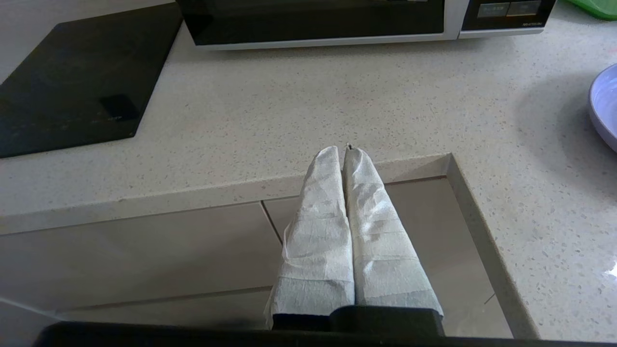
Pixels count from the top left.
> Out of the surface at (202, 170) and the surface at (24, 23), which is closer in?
the surface at (202, 170)
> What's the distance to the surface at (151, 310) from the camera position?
615 mm
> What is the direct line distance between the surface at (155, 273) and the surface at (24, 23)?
683 mm
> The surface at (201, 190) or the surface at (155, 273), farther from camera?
the surface at (155, 273)
